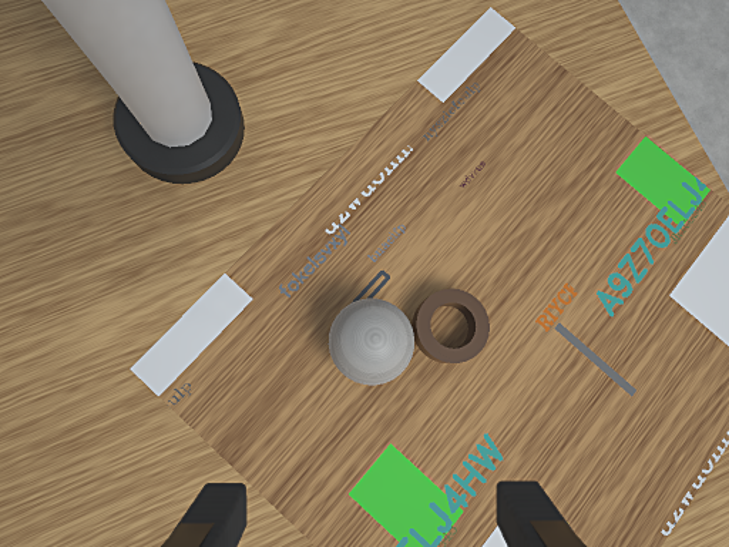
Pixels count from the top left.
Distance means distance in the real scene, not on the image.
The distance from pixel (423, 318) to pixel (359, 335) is 6.1 cm.
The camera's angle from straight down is 12 degrees.
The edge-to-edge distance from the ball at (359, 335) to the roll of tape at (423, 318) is 0.7 cm.
